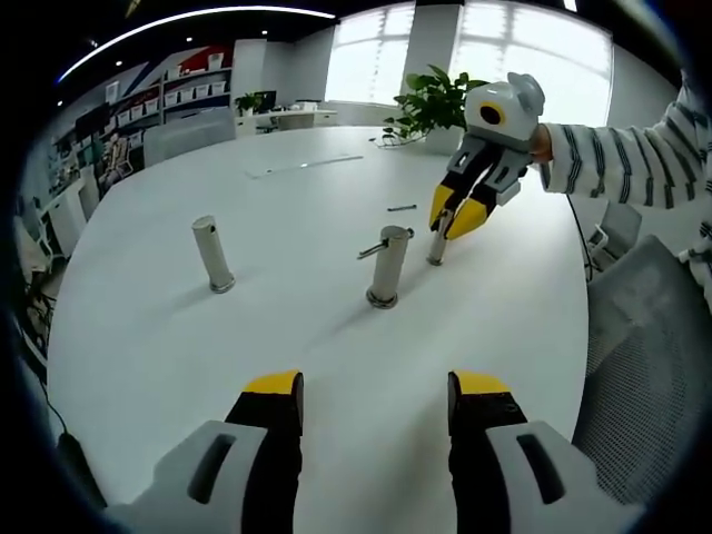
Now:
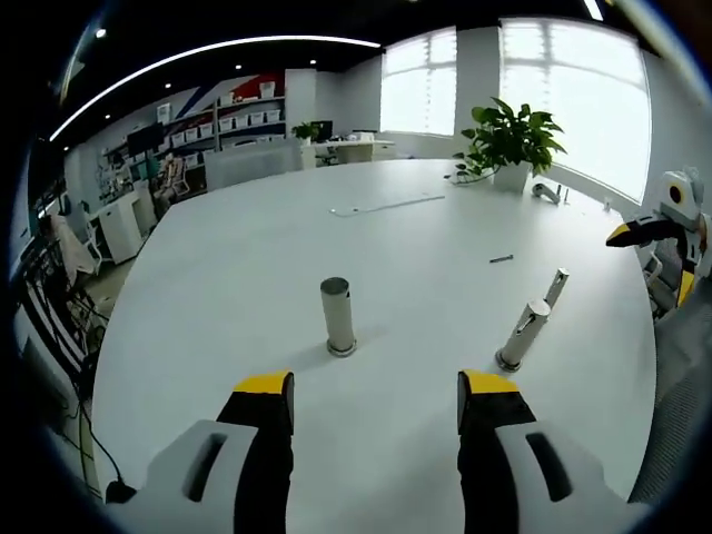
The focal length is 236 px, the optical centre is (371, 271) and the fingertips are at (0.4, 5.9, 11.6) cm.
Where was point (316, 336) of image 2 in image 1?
[204, 278]
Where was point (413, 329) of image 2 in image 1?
[288, 268]
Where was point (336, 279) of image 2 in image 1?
[205, 217]
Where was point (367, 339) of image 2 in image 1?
[246, 277]
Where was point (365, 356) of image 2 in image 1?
[241, 292]
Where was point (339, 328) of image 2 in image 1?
[213, 264]
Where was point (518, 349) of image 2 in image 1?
[386, 283]
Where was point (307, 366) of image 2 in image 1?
[189, 303]
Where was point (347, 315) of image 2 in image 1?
[217, 250]
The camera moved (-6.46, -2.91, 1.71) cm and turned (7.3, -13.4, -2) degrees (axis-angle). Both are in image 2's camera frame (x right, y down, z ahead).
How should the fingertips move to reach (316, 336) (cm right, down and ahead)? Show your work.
In image 1: (204, 278)
Lens distortion: too large to triangulate
Estimated depth ≈ 19.8 cm
Right of the camera ≈ -4.8 cm
Down from the camera ≈ 5.7 cm
From the fingertips = (right, down, depth) − fingertips = (-4.8, 5.7, 19.8) − (0.4, 5.9, 11.6) = (-5.2, -0.2, 8.2) cm
Between the fingers? no
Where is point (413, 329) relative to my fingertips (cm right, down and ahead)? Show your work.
In image 1: (288, 268)
Lens distortion: too large to triangulate
Estimated depth ≈ 20.6 cm
Right of the camera ≈ 3.8 cm
Down from the camera ≈ 5.3 cm
From the fingertips = (right, down, depth) − fingertips = (3.8, 5.3, 20.6) − (0.4, 5.9, 11.6) = (3.4, -0.6, 9.0) cm
Between the fingers? no
